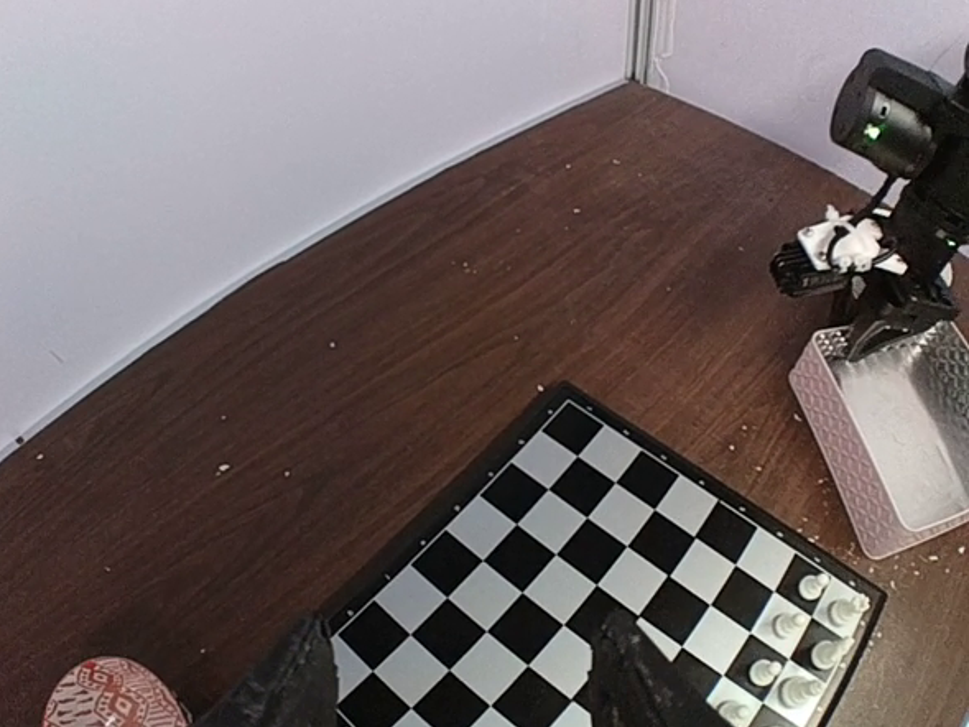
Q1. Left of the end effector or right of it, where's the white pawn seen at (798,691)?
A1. right

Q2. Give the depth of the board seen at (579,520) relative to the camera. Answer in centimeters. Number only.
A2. 33.1

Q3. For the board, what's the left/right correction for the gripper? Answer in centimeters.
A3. right by 7.3

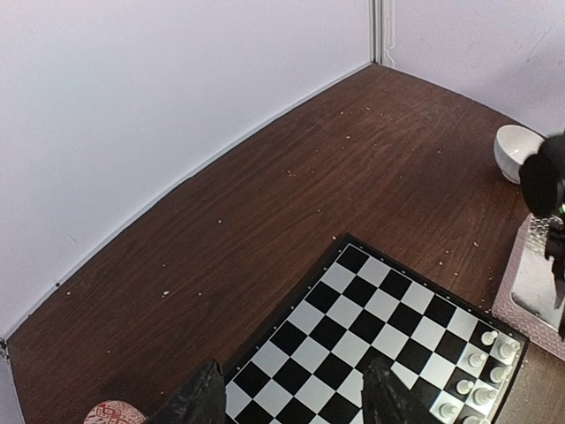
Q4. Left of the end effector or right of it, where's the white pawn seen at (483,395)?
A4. right

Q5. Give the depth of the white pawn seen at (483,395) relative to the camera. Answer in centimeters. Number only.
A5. 23.4

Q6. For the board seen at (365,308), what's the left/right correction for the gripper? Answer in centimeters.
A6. right by 8.3

